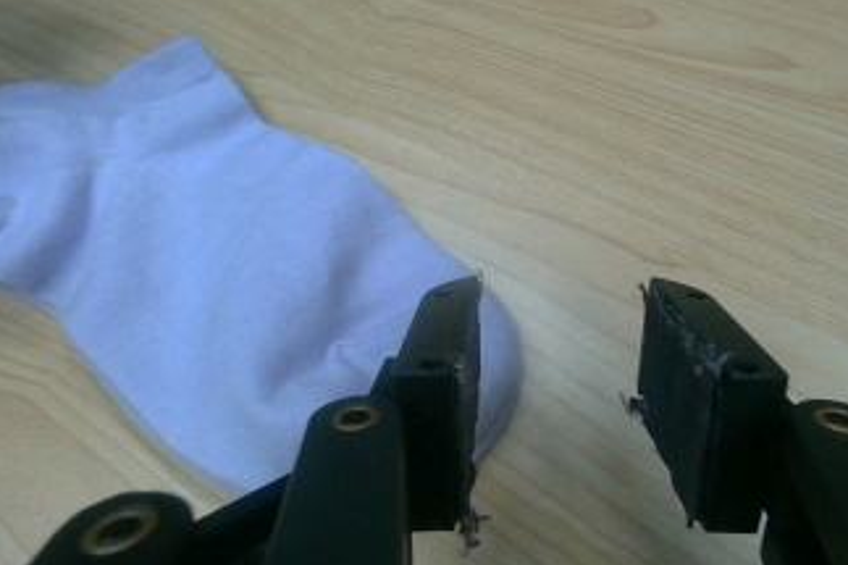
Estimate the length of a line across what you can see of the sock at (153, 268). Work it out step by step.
Actual span ≈ 8.5 cm
Edges: (82, 356), (270, 127)
Span in pixels = √((270 − 82)² + (356 − 127)²) = 296 px
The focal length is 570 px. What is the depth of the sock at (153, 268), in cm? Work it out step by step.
Distance from the camera = focal length × actual span / span in pixels = 570 × 8.5 / 296 = 16.4 cm
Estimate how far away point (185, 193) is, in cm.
16.8
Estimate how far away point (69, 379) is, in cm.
14.6
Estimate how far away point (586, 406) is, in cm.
13.7
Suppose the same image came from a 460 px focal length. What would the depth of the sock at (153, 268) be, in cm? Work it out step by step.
Distance from the camera = focal length × actual span / span in pixels = 460 × 8.5 / 296 = 13.2 cm
